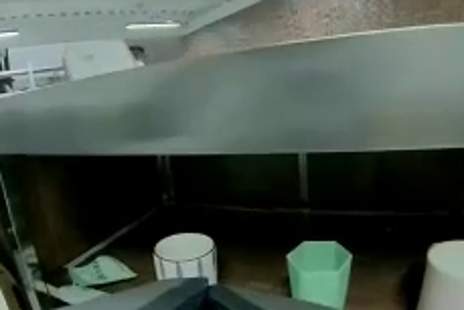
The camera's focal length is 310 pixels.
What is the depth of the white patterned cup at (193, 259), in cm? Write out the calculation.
True size ≈ 7.2 cm
Endpoints: (155, 259), (215, 259)
Size in the image = 215 − 155 = 60 px
Distance = focal length × true size / size in the image = 310 × 7.2 / 60 = 37.2 cm
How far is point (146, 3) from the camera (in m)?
5.24
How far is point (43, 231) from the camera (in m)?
0.47
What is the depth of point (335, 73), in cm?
19.4
